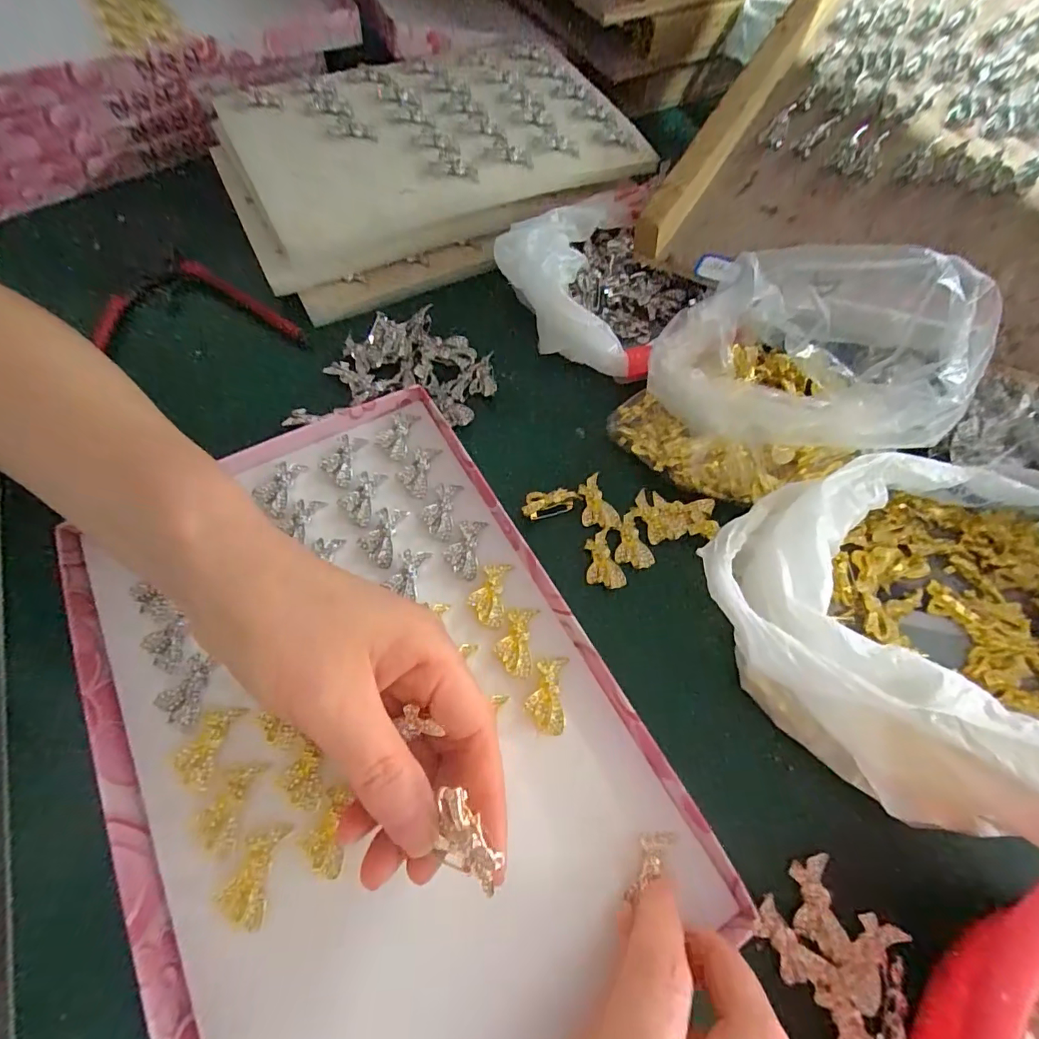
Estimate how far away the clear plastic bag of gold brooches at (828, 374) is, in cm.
24.7
